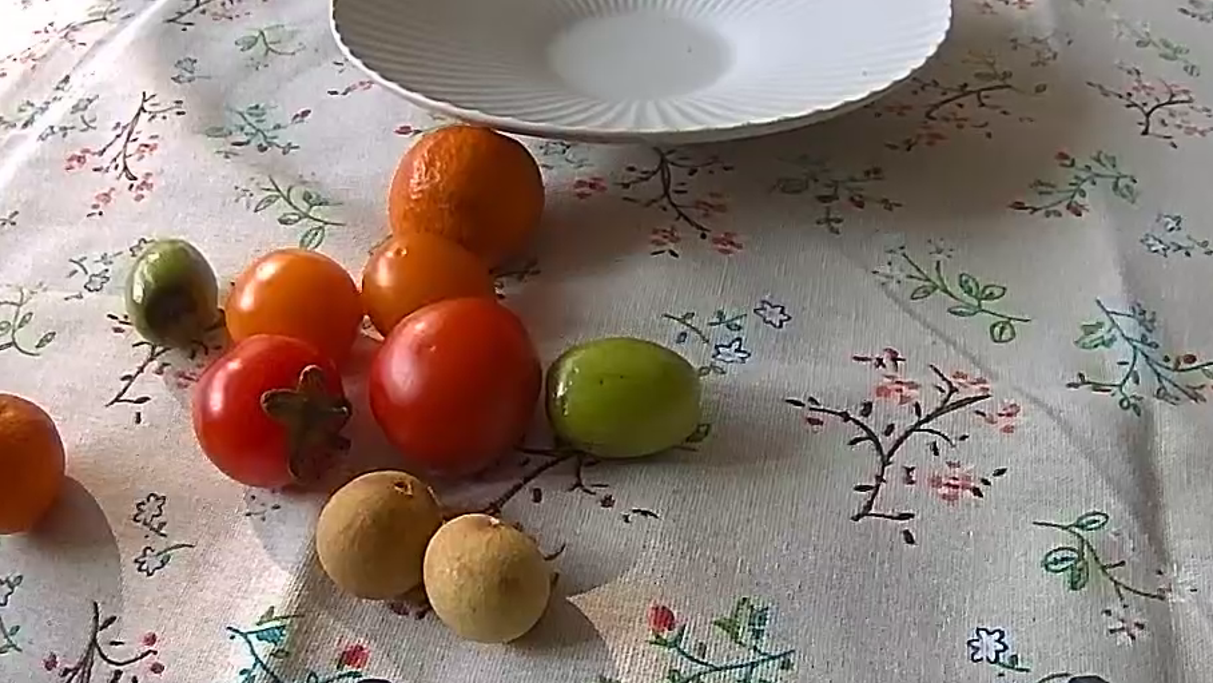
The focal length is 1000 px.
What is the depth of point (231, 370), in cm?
19.8
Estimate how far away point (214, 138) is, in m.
0.293
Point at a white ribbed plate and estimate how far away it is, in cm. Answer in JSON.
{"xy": [652, 8], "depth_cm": 35.1}
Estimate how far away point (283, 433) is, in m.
0.199
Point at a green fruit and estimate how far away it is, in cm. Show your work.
Pixel: (615, 394)
Edges: (547, 397), (699, 397)
Span in the image = 699 - 547 = 152 px
Actual span: about 3.3 cm
Distance = focal length * actual span / span in the image = 1000 * 3.3 / 152 = 21.7 cm
